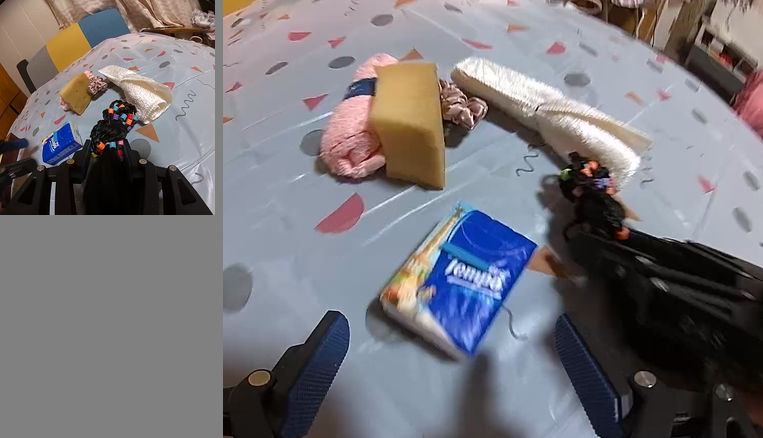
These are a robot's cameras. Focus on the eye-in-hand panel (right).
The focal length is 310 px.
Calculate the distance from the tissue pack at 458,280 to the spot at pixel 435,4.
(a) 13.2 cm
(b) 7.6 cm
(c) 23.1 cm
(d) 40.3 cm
(d)
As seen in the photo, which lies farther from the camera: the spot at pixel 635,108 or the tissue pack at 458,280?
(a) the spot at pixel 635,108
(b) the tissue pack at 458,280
(a)
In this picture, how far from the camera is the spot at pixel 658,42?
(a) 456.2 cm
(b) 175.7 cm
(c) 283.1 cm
(b)
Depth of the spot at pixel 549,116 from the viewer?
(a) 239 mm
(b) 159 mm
(a)
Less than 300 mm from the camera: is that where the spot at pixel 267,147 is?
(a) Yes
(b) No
(a)
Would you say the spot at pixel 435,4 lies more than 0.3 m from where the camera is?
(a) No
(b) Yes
(b)
